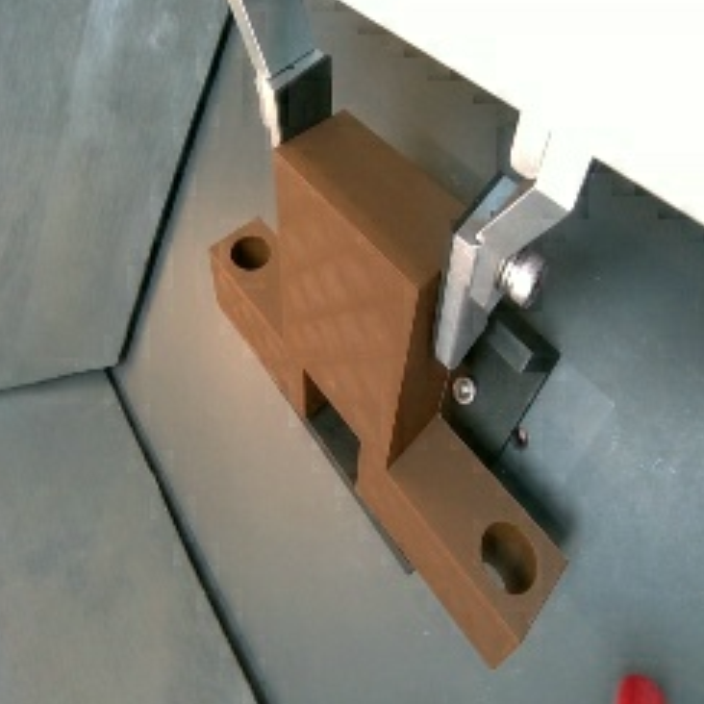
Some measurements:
Can you tell how far the fixture at (x=451, y=523) is from the camera in metres? Round it. Leave out the unit. 0.16
Can you tell how far pixel (x=624, y=667) is from the camera in metres? Round it. Leave out the unit. 0.17
Can you tell how far pixel (x=30, y=477) is from the camera in metres? Round it. Leave out the unit. 0.35
Can you tell how far pixel (x=177, y=364) is from the camera in metres? Round it. Leave out the unit. 0.34
Can you tell how far pixel (x=24, y=220) is from the camera in metres? Round it. Leave out the unit. 0.34
